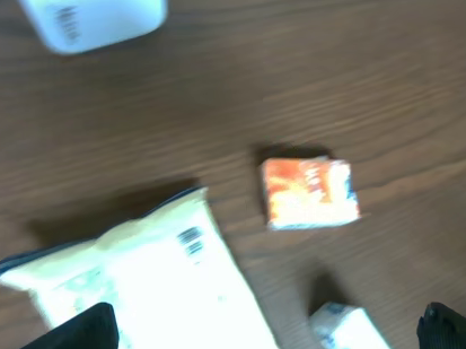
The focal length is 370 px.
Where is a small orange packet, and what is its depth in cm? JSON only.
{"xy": [311, 199], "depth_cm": 27.6}
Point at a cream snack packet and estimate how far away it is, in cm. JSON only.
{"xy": [156, 268], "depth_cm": 22.3}
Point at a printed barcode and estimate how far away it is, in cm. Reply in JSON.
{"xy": [188, 237], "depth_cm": 23.7}
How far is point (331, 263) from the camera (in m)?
0.31
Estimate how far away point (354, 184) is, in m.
0.33
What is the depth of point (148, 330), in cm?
21.8
